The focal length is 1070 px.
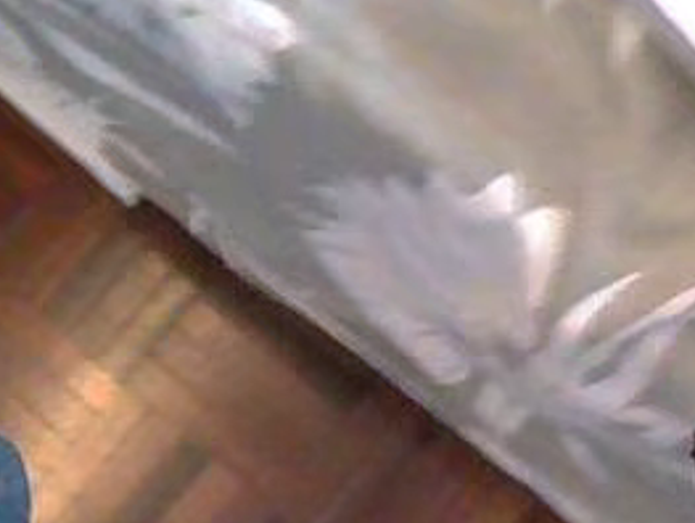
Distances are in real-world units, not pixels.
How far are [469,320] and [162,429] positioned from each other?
38.3cm

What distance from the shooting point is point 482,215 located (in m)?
0.318

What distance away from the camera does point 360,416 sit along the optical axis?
2.297ft

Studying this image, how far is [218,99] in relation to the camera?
36.8 cm

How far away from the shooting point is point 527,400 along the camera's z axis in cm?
38.9

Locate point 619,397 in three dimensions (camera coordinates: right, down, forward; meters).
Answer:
(0.087, 0.044, 0.341)

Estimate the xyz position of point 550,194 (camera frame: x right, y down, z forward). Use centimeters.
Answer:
(5.6, -1.8, 30.3)

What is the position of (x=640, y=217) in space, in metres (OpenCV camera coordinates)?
(0.080, -0.011, 0.293)

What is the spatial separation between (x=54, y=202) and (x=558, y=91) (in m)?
0.509

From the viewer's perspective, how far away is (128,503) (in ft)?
2.298

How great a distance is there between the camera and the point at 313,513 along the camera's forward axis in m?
0.694

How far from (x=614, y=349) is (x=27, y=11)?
0.879ft

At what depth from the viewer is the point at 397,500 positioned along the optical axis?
0.693 m

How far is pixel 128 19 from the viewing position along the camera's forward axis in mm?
369

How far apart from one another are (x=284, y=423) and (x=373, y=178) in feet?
1.263

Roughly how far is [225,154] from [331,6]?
0.365ft

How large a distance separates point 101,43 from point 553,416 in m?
0.215

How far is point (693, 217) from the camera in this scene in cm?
28.6
